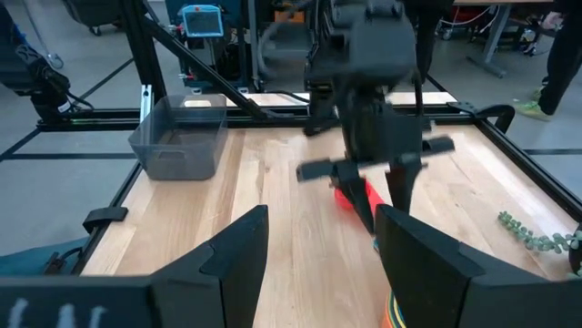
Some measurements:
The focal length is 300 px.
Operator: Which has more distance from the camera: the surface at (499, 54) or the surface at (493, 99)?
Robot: the surface at (499, 54)
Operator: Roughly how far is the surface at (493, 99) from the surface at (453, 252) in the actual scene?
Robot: approximately 325 cm
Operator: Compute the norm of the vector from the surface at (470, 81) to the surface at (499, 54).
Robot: approximately 119 cm
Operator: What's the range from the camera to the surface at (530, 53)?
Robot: approximately 363 cm
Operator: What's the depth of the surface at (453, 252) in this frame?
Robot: approximately 7 cm
